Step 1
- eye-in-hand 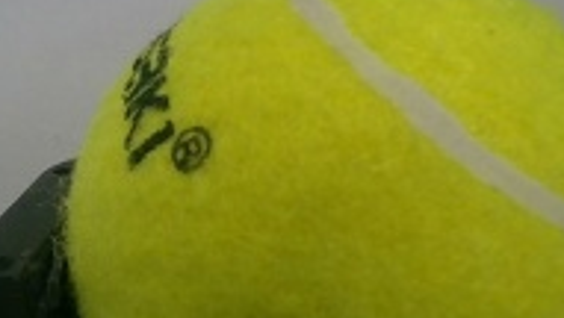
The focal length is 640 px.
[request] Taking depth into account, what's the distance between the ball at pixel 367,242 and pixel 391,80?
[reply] 1.1 centimetres
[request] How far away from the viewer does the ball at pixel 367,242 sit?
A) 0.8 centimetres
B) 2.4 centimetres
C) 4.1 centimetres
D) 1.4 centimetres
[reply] C
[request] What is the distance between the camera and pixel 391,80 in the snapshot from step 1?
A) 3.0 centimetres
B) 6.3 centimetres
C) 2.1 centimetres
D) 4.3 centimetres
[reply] D
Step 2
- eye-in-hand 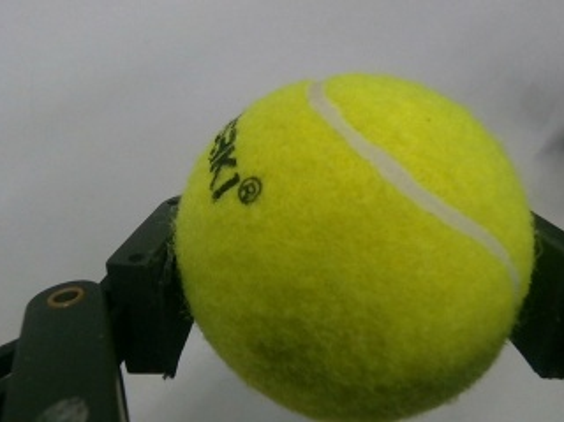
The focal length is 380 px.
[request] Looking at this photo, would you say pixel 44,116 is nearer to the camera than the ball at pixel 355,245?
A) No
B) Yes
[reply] A
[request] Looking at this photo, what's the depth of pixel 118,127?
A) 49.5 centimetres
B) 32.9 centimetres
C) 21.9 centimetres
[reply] C
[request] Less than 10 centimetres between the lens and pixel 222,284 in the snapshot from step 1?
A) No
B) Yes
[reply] B
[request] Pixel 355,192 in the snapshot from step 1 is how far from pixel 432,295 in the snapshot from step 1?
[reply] 0.8 centimetres
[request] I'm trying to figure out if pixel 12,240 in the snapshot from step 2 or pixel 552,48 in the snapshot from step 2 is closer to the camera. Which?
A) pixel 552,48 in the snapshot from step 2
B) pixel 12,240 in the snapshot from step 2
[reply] B
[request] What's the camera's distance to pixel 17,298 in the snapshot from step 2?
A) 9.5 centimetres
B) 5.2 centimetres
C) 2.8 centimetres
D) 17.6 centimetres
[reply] D
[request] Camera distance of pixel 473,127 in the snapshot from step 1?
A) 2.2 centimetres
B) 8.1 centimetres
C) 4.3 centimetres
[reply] C
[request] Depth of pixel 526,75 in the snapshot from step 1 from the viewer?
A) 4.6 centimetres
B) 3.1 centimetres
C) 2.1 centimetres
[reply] A
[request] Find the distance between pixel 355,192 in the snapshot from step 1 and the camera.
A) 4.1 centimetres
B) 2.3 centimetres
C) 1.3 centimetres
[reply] A
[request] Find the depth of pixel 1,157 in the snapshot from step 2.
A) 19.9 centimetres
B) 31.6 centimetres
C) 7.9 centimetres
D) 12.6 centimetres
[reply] A
